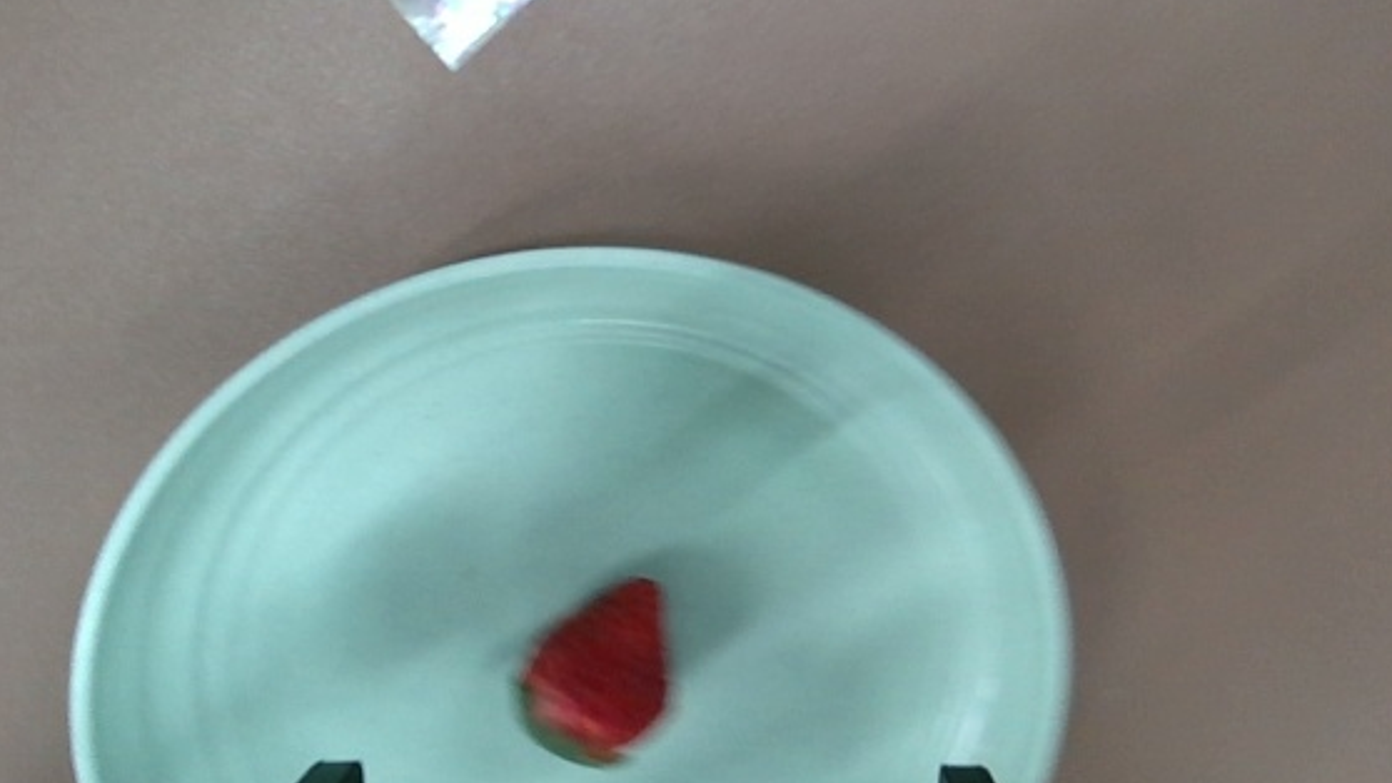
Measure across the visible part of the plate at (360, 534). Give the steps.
True span: about 19.2 cm
Opposite edges: (78, 628), (1068, 628)
Apparent span = 1068 - 78 = 990 px
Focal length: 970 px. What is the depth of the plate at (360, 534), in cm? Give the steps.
Depth = focal length * true span / apparent span = 970 * 19.2 / 990 = 18.8 cm
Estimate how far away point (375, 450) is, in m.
0.191
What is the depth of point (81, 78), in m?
0.172
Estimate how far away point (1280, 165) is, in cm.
20.7
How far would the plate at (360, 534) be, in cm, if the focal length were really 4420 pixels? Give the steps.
Depth = focal length * true span / apparent span = 4420 * 19.2 / 990 = 85.7 cm
